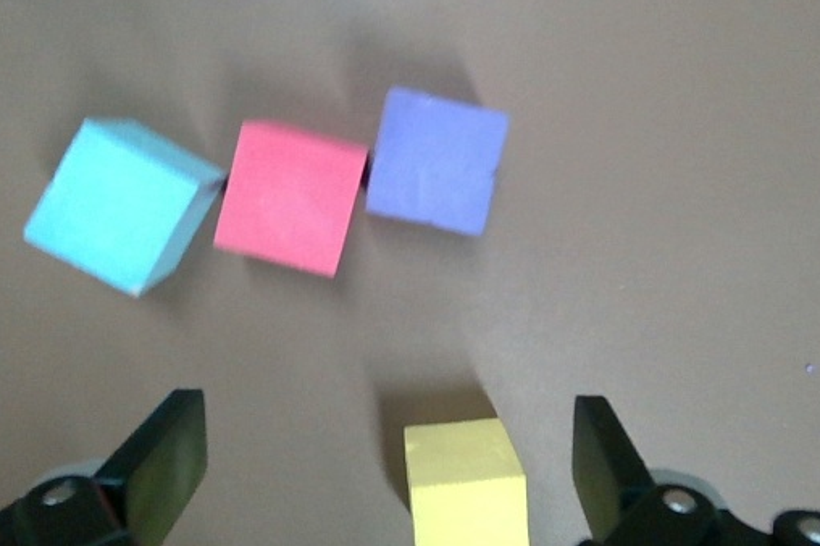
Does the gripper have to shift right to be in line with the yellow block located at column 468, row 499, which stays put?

Yes.

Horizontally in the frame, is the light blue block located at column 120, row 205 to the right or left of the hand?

Left.

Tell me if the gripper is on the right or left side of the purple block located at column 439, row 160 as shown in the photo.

Left.

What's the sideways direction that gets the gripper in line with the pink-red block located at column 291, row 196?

Left.

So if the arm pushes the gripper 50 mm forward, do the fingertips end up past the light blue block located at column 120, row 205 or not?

No.

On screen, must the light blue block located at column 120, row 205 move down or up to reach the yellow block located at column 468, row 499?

Down.

